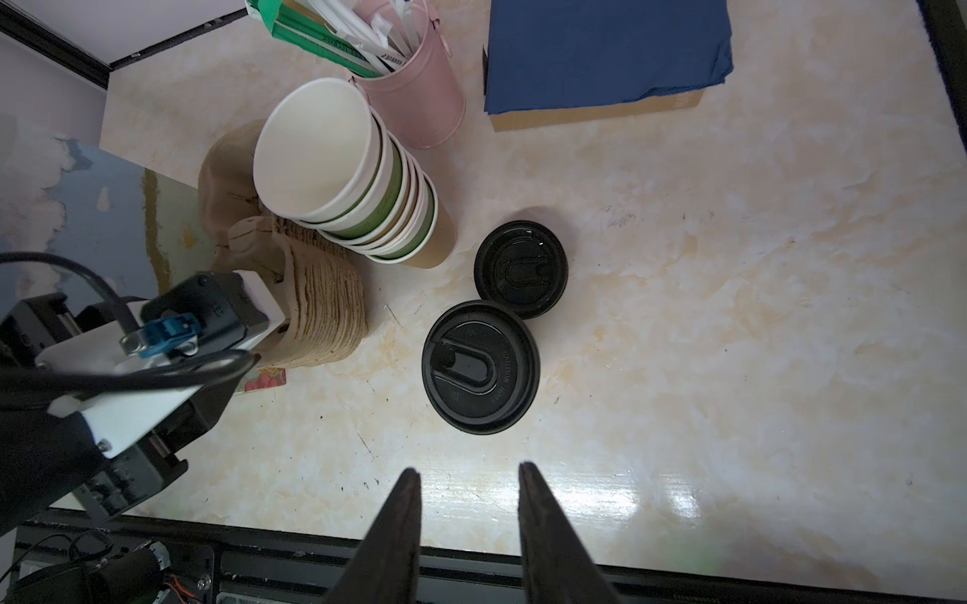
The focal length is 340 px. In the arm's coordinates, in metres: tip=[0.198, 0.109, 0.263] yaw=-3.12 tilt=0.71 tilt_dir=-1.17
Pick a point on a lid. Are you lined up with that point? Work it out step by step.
Lid: pixel (481, 359)
Where the gripper would land if lowered vertically: (552, 396)
Gap right in the picture ≈ -0.036 m
Gap up in the picture ≈ 0.033 m
Picture right, in the arm's axes = (cos(yaw), sin(yaw)) = (cos(-3.12), sin(-3.12)) = (-1.000, -0.022)
Picture up, in the arm's axes = (-sin(yaw), cos(yaw)) = (0.022, -1.000)
Move = gap right × picture right + gap up × picture up = -0.036 × (-1.000, -0.022) + 0.033 × (0.022, -1.000) = (0.037, -0.032) m
Goal = tip + move = (0.198, 0.109) + (0.037, -0.032) = (0.235, 0.077) m
Distance to move = √(0.037² + (-0.032)²) = 0.049 m
Lined up (within 0.02 m)? 0.049 ≥ 0.02, so no
